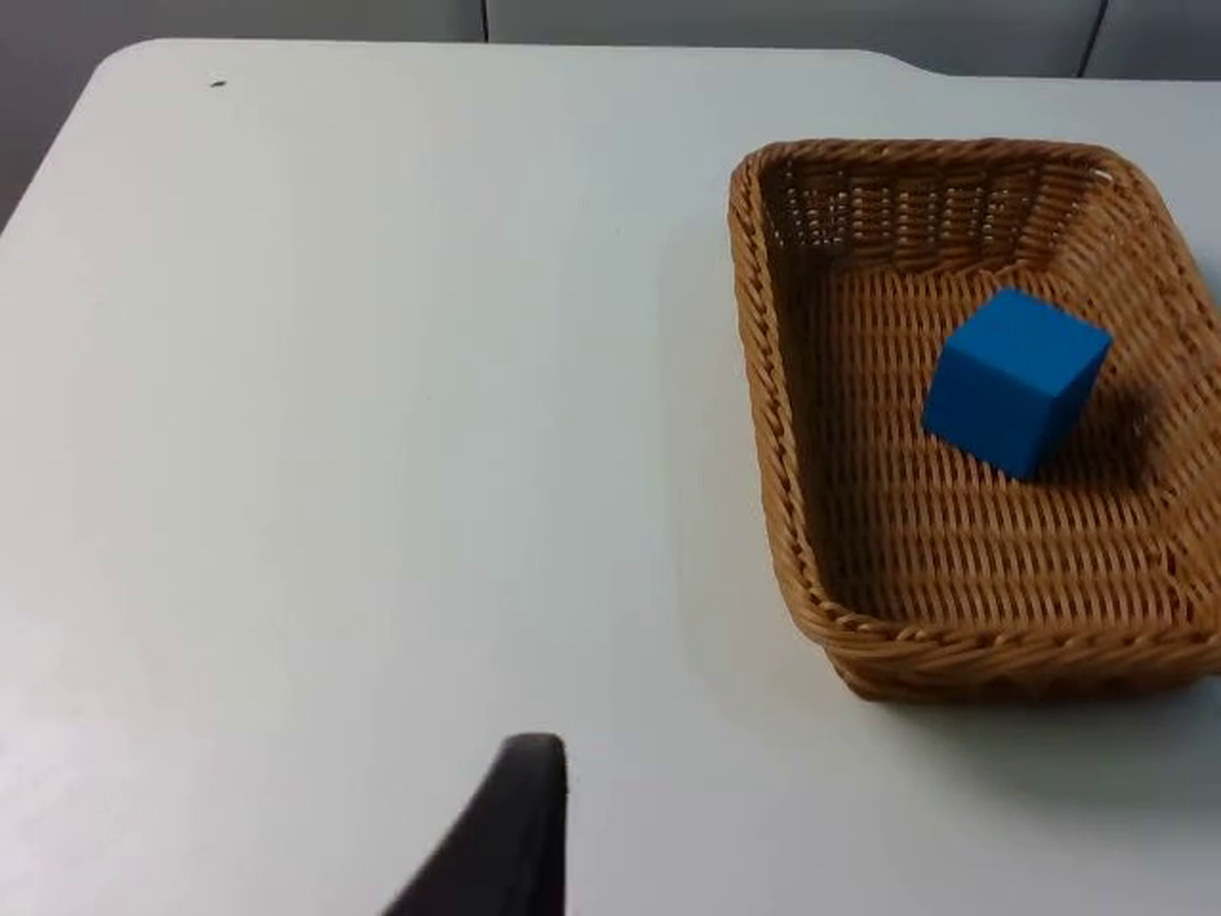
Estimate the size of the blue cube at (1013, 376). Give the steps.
Physical span ≈ 7.0 cm
Endpoints: (975, 454), (1049, 305)
Apparent span = √((1049 - 975)² + (454 - 305)²) = 166 px
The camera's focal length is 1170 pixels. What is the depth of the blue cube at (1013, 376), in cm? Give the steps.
Distance = focal length · physical span / apparent span = 1170 · 7.0 / 166 = 49.3 cm
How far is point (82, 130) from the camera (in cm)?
69.8
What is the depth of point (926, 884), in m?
0.406
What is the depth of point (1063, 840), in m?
0.417
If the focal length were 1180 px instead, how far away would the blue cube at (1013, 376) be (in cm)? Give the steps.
Distance = focal length · physical span / apparent span = 1180 · 7.0 / 166 = 49.8 cm
